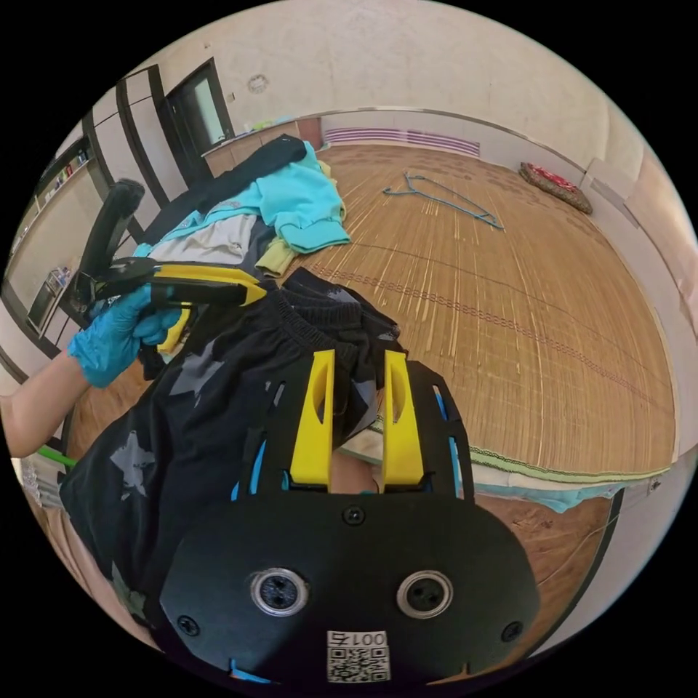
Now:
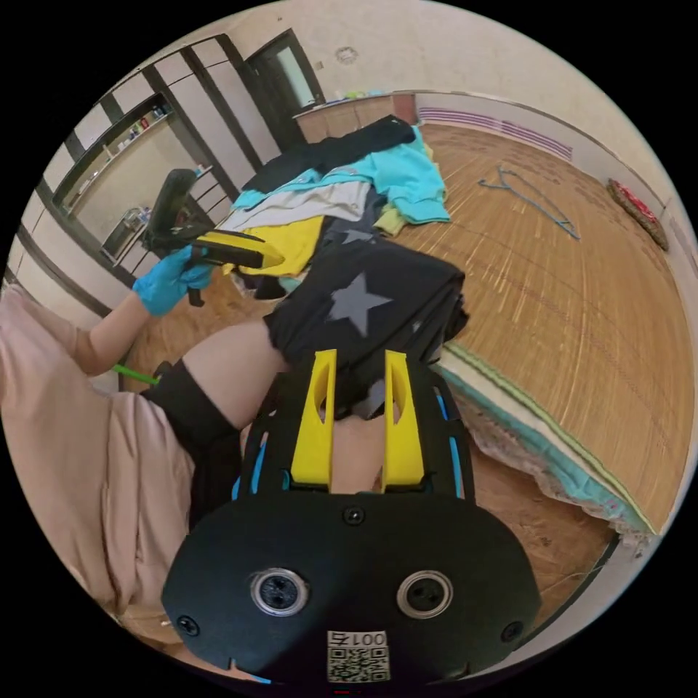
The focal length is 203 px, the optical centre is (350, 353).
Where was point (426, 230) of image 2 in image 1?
[320, 258]
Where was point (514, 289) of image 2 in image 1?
[442, 309]
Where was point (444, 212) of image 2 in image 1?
[342, 232]
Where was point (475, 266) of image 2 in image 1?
[387, 291]
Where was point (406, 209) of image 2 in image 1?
[294, 237]
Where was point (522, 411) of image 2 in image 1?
[486, 473]
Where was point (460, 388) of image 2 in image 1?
hidden
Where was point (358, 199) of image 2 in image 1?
[240, 236]
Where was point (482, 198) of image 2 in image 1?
[387, 208]
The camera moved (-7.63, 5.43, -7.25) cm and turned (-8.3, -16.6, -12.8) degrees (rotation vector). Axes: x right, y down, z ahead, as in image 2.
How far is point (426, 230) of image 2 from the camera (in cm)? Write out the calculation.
Match in image 1: (320, 258)
Lens distortion: too large to triangulate
Estimated depth ≈ 35.7 cm
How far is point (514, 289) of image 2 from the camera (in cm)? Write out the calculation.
Match in image 1: (442, 309)
Lens distortion: too large to triangulate
Estimated depth ≈ 26.8 cm
